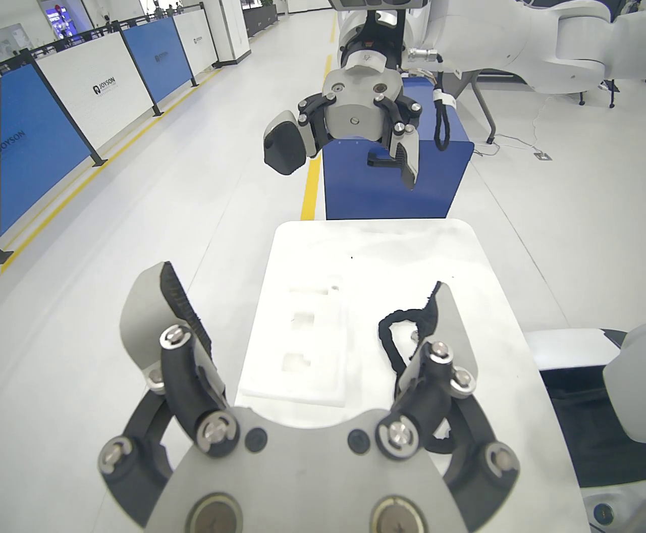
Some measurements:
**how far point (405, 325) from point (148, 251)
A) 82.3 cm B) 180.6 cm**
B

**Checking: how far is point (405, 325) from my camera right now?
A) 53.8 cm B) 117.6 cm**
A

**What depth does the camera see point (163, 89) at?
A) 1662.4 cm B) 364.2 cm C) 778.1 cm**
B

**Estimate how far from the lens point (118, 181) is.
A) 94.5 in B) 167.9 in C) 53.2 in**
A

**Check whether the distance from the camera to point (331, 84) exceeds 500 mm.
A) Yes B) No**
B

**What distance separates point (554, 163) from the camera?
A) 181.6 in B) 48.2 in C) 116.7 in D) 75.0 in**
D

